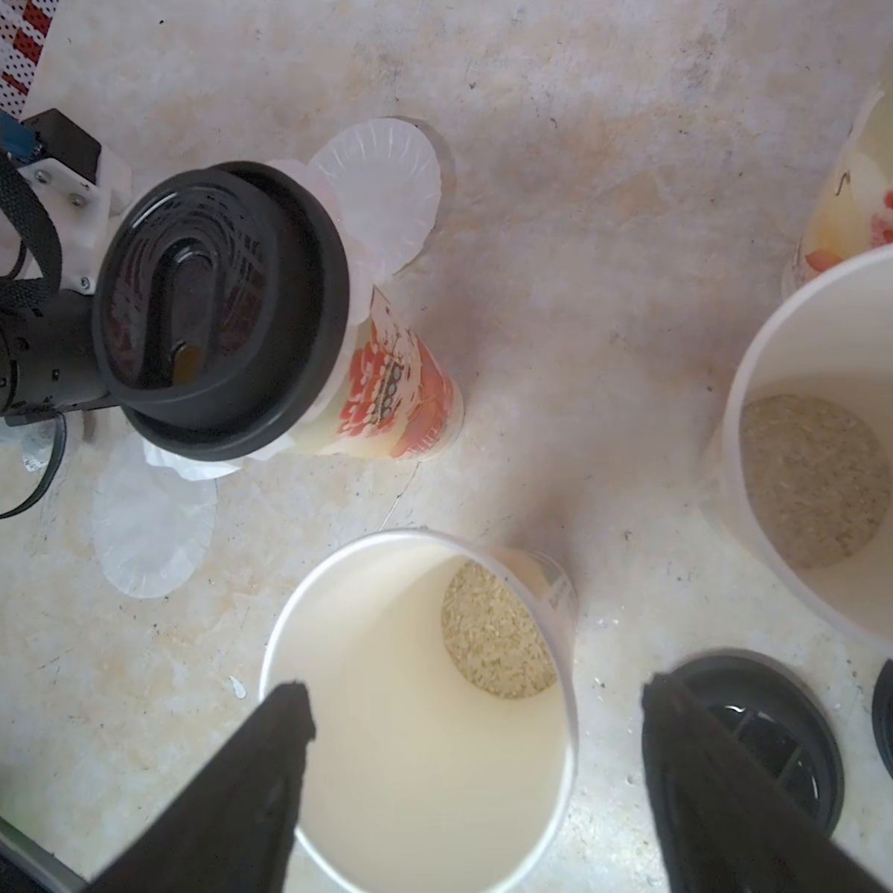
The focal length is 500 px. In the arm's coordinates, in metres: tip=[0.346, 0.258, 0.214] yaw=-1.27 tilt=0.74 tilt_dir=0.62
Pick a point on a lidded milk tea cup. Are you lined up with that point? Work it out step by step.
Lidded milk tea cup: pixel (393, 388)
Spot straight below the gripper: (571, 618)
Offset right in the picture ≈ -0.059 m
Offset up in the picture ≈ 0.094 m
Picture right, in the arm's axes = (cos(yaw), sin(yaw)) = (cos(-1.27), sin(-1.27)) = (0.296, -0.955)
Picture up, in the arm's axes = (-sin(yaw), cos(yaw)) = (0.955, 0.296)
Move = offset right · picture right + offset up · picture up = -0.059 · (0.296, -0.955) + 0.094 · (0.955, 0.296) = (0.072, 0.084) m
New position = tip + move = (0.346, 0.258) + (0.072, 0.084) = (0.418, 0.342) m
Length of the move = √(0.072² + 0.084²) = 0.111 m
Lined up (within 0.02 m)? 0.111 ≥ 0.02, so no
